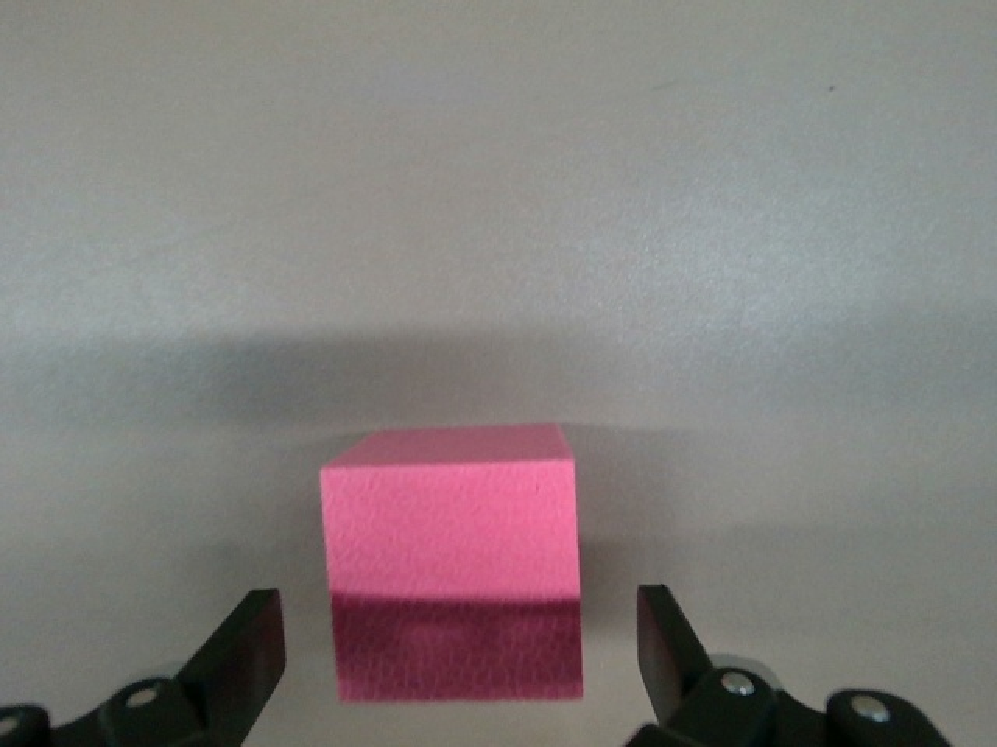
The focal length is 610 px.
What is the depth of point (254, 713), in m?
0.13
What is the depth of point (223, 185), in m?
0.20
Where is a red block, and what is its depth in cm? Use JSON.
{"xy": [450, 537], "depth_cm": 13.9}
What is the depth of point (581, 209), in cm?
19.2
